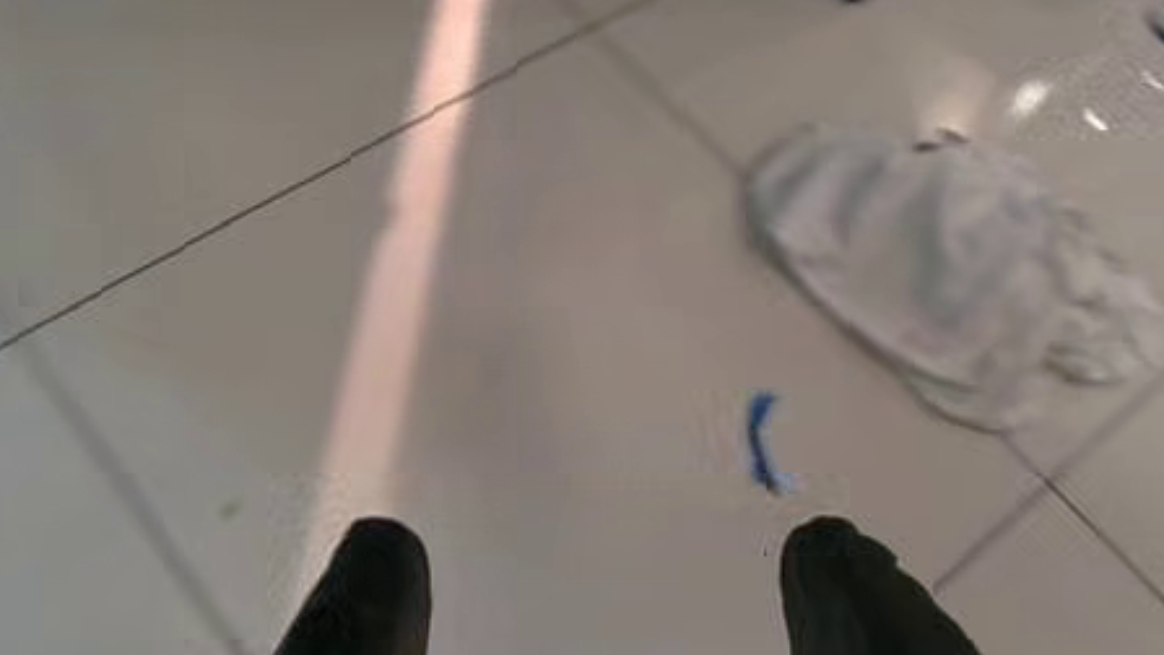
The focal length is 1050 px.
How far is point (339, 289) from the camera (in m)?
0.831
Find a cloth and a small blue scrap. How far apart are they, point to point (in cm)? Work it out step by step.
Cloth: pixel (975, 282), depth: about 84.4 cm
Small blue scrap: pixel (762, 469), depth: about 80.5 cm
Gap in the image plane: about 23.6 cm
Depth gap = 84.4 - 80.5 = 3.9 cm
Total distance = sqrt(gap in the image plane^2 + depth gap^2) = sqrt(23.6^2 + 3.9^2) = 23.9 cm
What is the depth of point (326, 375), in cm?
80.2
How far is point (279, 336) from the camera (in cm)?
81.0
